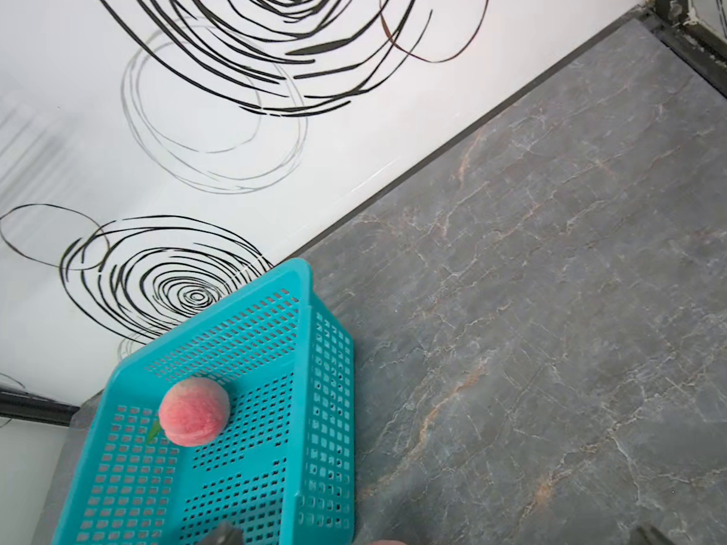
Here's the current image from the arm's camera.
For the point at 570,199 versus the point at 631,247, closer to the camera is the point at 631,247.
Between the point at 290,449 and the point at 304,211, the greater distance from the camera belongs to the point at 304,211.
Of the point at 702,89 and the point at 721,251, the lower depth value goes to the point at 721,251.
